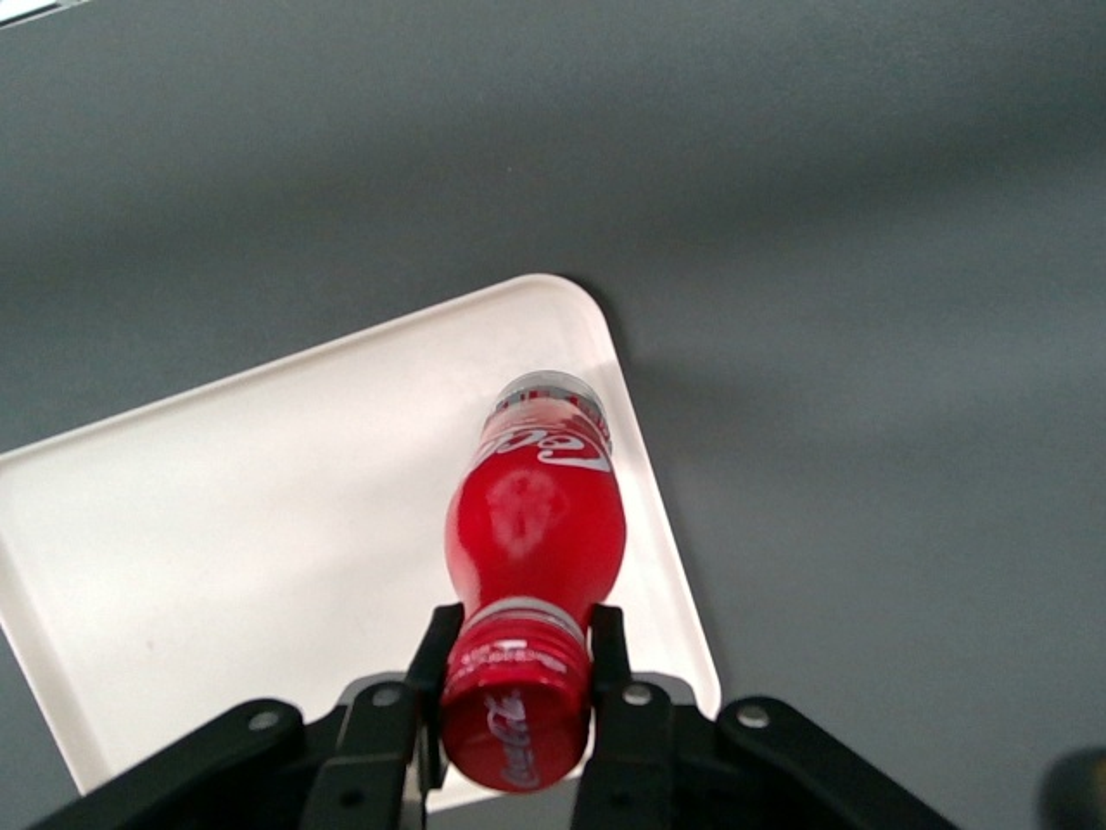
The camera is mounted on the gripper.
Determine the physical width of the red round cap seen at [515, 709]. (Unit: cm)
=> About 2.5 cm
